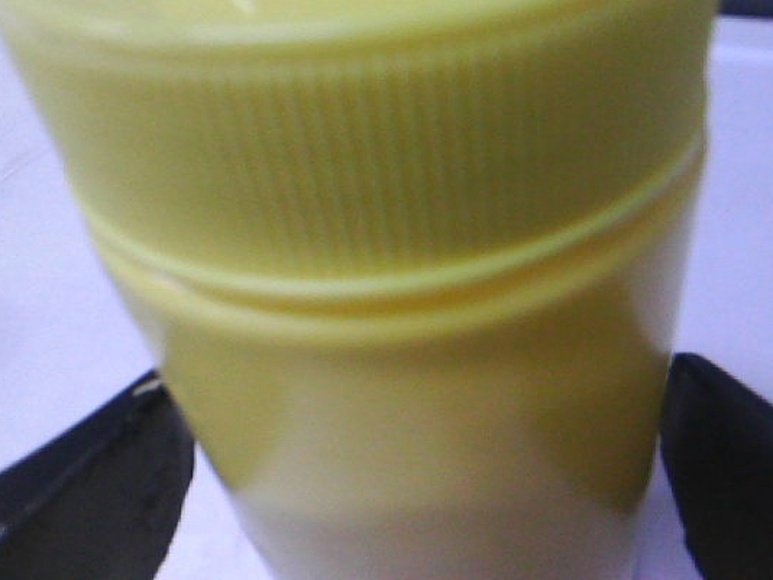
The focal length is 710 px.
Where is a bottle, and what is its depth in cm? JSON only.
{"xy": [379, 132], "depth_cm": 17.2}
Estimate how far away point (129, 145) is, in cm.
21.1
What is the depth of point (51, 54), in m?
0.259
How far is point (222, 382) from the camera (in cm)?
16.8
